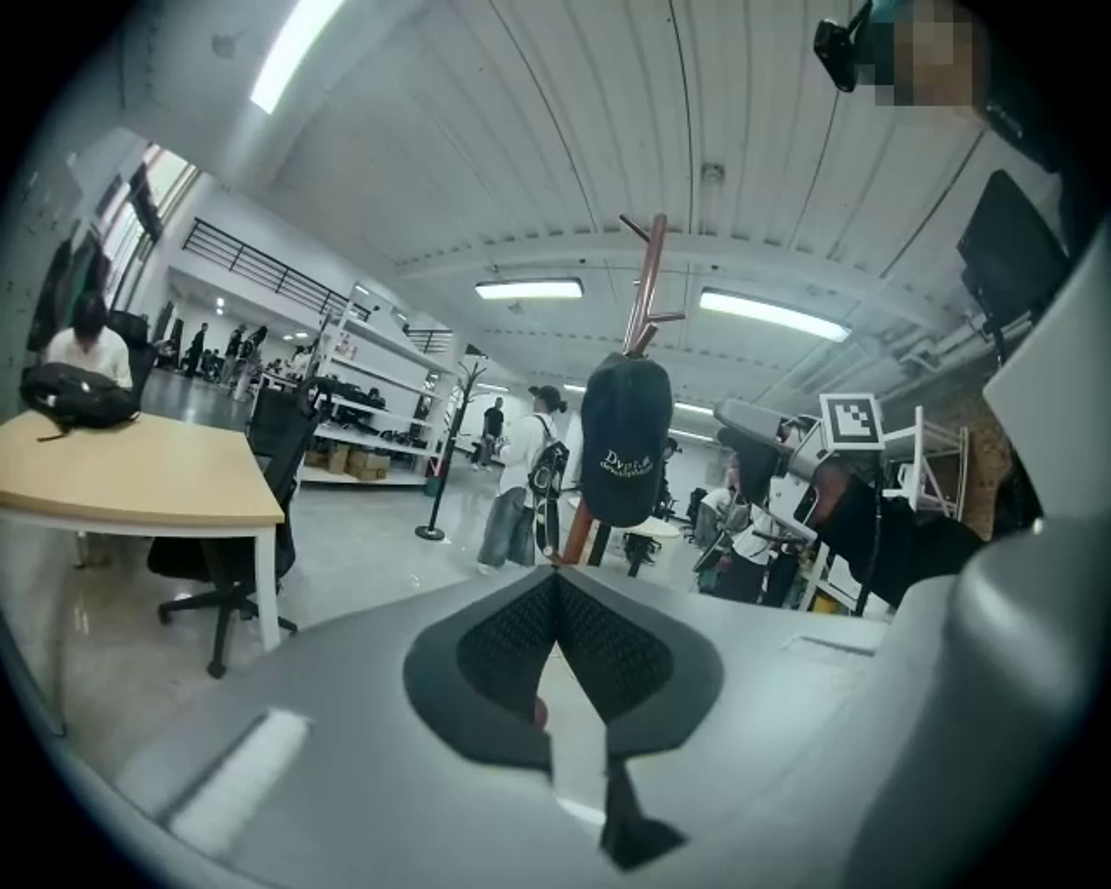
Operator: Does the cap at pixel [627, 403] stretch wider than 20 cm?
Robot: Nope.
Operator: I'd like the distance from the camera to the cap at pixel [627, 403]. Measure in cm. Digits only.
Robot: 34.1
